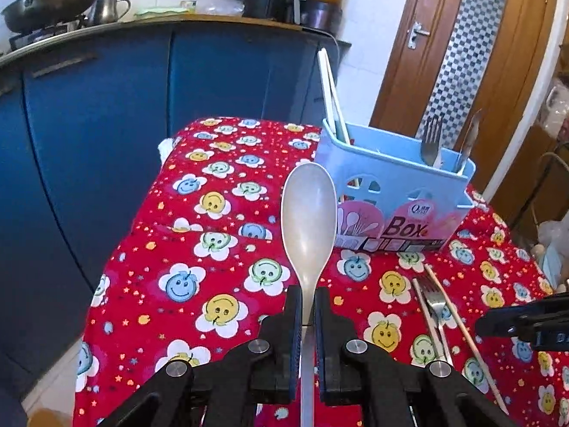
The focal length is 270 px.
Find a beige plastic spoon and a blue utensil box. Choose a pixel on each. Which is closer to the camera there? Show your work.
Beige plastic spoon: at (309, 218), depth ≈ 13.0 cm
Blue utensil box: at (402, 187), depth ≈ 22.5 cm
Compare the depths: 13.0 < 22.5
Closer to the camera: beige plastic spoon
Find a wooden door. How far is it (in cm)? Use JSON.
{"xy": [467, 44], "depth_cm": 105.2}
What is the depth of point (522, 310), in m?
0.17
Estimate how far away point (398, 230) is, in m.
0.26
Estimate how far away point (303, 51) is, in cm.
102.1
